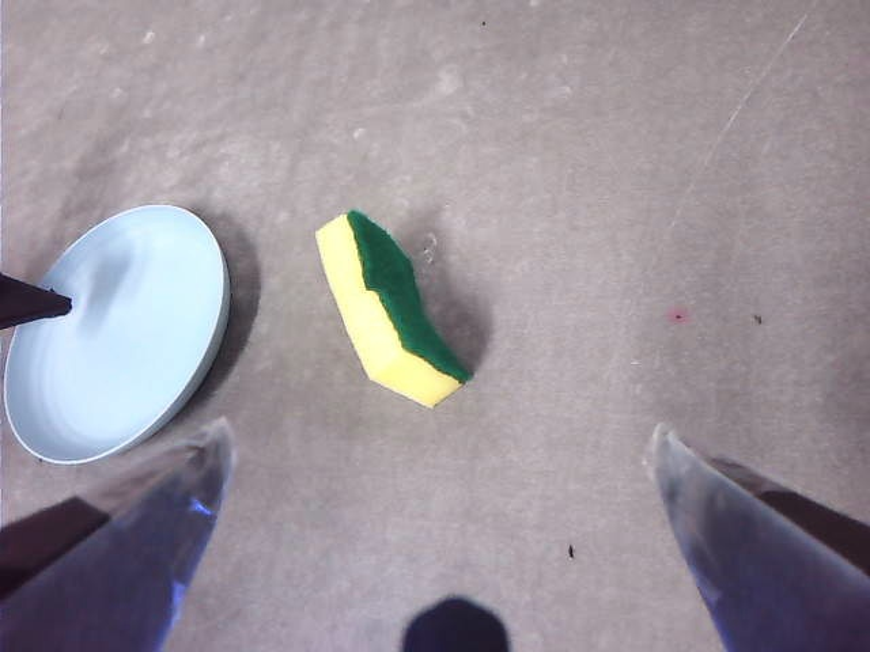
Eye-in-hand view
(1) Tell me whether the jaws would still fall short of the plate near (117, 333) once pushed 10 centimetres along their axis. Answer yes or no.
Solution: Yes.
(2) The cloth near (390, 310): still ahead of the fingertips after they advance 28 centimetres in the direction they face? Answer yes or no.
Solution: No.
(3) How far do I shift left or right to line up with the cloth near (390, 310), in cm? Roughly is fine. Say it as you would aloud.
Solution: Three centimetres left.
